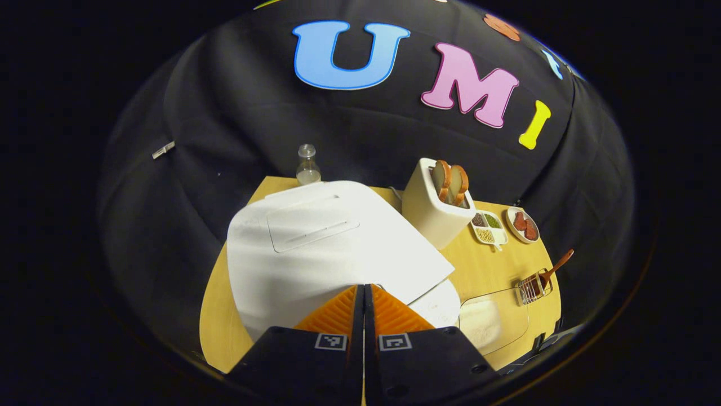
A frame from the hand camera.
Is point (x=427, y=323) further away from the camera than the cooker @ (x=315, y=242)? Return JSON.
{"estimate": false}
